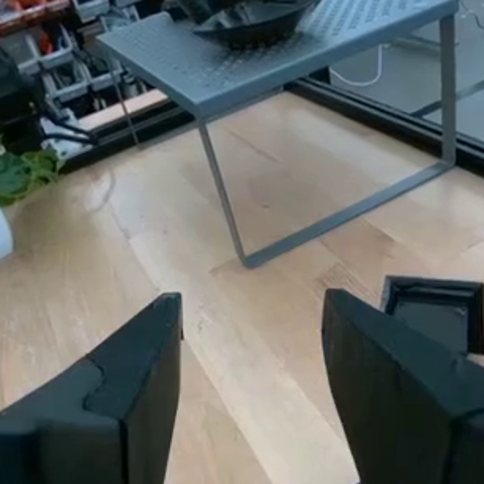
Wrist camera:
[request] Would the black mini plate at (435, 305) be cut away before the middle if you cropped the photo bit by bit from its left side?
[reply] no
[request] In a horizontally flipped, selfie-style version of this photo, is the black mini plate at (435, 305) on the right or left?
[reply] left
